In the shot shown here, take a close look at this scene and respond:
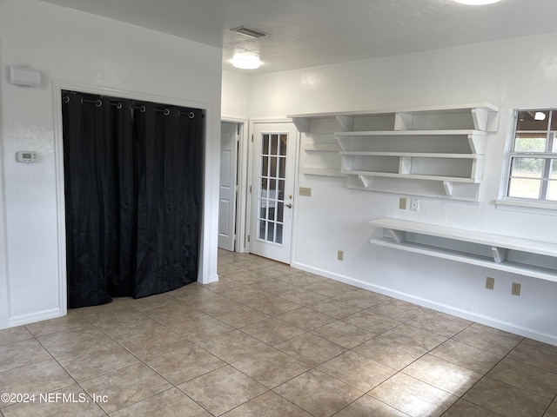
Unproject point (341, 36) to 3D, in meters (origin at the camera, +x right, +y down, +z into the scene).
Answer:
(0.58, -1.58, 3.74)

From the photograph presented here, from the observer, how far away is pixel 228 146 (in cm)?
612

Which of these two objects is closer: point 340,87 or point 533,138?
point 533,138

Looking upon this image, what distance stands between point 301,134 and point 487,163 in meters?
2.31

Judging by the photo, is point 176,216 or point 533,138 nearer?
point 533,138

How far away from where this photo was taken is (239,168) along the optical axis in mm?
6047

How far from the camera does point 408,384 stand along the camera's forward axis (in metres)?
2.75

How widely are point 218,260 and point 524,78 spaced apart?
13.5 ft

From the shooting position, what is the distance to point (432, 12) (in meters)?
3.05

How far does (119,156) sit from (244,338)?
201 cm

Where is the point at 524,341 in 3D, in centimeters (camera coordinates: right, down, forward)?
(211, 115, 350)

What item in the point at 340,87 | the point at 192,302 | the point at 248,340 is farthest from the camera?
the point at 340,87

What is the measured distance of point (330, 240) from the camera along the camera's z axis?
5055mm

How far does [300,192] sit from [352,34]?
219 cm

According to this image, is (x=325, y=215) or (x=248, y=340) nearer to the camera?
(x=248, y=340)

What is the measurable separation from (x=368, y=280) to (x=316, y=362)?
1917 millimetres

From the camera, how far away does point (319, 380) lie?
2.75 meters

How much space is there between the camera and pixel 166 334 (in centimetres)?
332

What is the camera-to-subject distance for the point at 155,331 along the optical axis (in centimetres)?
338

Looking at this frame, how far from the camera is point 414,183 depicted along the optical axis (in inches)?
165

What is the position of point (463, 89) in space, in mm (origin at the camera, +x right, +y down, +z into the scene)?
(1756, -1136, 3879)

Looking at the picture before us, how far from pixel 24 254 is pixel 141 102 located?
169 cm

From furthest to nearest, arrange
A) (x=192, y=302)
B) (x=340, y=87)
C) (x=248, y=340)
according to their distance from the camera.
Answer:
(x=340, y=87) → (x=192, y=302) → (x=248, y=340)
